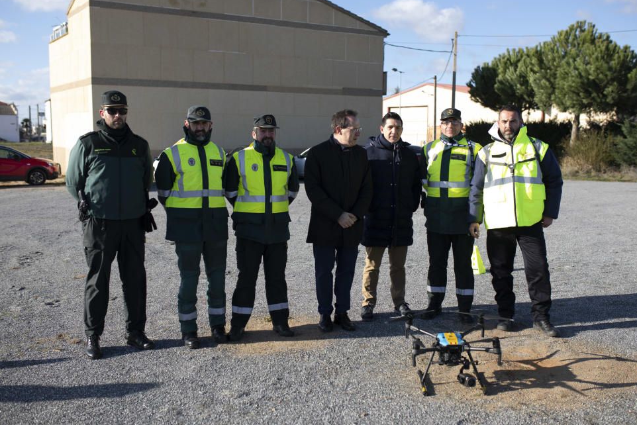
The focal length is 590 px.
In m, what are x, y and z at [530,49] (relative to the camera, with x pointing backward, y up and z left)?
(-33.94, 9.32, -12.08)

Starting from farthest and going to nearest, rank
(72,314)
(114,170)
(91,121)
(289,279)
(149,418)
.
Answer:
1. (91,121)
2. (289,279)
3. (72,314)
4. (114,170)
5. (149,418)

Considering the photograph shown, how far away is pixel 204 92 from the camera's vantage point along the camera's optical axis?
24.3m

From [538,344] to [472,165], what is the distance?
6.09ft

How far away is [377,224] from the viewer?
599 centimetres

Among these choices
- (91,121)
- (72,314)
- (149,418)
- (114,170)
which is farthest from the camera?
(91,121)

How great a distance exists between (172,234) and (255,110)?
20684 mm

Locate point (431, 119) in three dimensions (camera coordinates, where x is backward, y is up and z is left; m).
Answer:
(-54.66, 8.55, -10.38)

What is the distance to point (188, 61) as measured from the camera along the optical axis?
78.2ft

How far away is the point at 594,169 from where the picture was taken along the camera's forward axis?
2572 cm

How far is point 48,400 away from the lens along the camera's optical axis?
404cm

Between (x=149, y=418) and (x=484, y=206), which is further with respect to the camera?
(x=484, y=206)

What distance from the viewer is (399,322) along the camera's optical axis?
5753 millimetres

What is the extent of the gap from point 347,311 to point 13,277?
14.1ft

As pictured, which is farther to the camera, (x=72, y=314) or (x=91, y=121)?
(x=91, y=121)

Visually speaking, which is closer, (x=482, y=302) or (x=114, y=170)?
(x=114, y=170)

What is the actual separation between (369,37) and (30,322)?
2415cm

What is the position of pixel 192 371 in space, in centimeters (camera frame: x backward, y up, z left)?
(-455, -122, 96)

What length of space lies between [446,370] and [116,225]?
2.94m

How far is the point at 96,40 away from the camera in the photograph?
22156 millimetres

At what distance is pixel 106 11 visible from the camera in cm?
2217

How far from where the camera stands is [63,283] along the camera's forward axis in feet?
23.6

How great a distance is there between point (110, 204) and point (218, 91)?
20.3 meters
